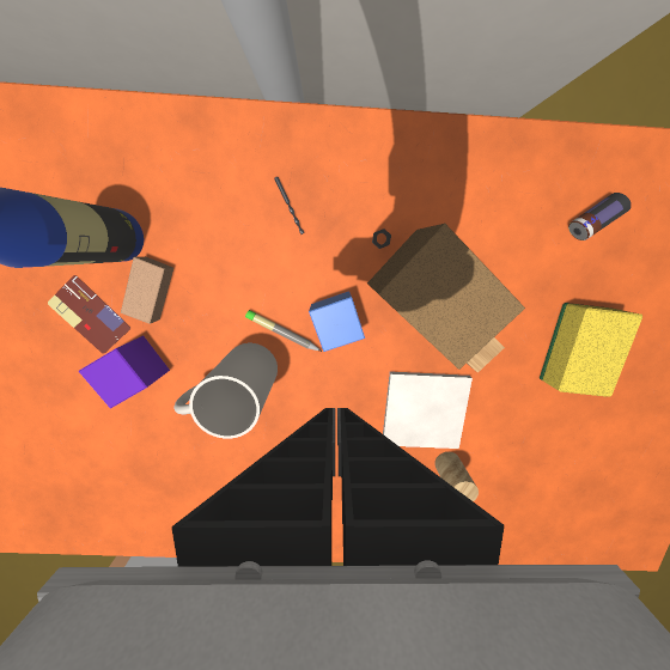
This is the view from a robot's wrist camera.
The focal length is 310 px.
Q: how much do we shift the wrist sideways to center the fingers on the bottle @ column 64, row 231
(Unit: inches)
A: My estimate is 8.6 inches left.
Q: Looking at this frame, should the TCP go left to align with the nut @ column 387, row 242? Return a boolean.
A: false
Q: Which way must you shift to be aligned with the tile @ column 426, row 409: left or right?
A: Right!
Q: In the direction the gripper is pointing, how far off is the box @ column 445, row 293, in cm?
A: I'd say 16.4 centimetres.
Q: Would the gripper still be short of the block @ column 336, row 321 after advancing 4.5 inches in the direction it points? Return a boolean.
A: true
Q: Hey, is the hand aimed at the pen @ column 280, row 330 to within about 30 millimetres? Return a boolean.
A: false
